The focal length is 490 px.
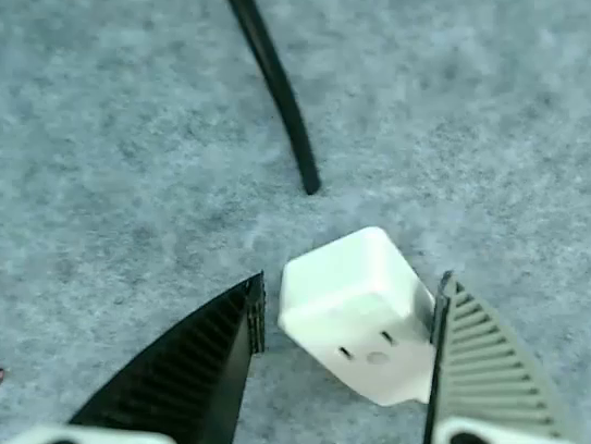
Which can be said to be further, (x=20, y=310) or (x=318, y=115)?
(x=20, y=310)

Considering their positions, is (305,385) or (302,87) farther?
(305,385)

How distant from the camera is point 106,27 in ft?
0.36

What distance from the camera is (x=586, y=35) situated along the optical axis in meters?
0.11

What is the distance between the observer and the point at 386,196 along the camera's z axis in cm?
12.8

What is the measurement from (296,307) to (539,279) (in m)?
0.07

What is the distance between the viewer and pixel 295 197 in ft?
0.42

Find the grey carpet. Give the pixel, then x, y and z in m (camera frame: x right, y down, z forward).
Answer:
[107,124], at (-0.045, -0.024, 0.119)

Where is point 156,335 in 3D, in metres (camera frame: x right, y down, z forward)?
(-0.042, 0.034, 0.149)

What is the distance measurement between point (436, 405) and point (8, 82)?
0.378 feet

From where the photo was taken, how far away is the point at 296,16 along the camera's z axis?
4.26 inches

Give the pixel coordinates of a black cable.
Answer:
(269,68)

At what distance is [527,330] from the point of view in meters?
0.15

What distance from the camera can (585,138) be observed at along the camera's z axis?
0.396ft

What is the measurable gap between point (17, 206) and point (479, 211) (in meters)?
0.12

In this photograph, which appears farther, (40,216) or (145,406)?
(40,216)

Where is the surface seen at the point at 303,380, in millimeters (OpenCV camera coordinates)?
(2, 50, 156)

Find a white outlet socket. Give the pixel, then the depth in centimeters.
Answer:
(361,325), 11.5 centimeters

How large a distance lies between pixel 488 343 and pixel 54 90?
4.38 inches

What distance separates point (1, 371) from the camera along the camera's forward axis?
14.7cm
